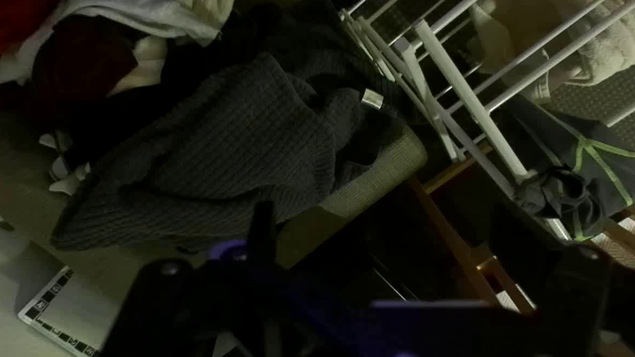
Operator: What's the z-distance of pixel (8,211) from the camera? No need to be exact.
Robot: Measured from the camera, pixel (8,211) is 30 in away.
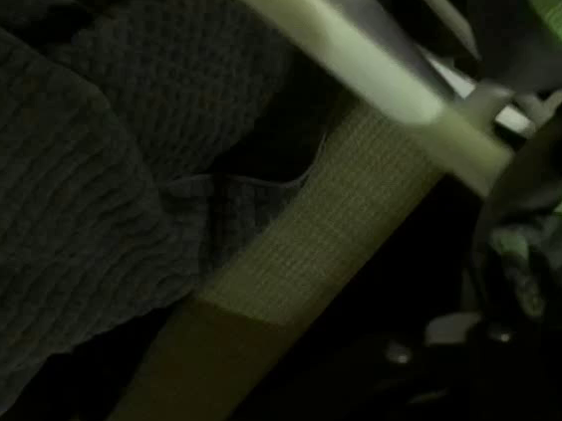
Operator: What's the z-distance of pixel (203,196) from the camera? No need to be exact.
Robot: Measured from the camera, pixel (203,196) is 24 in away.
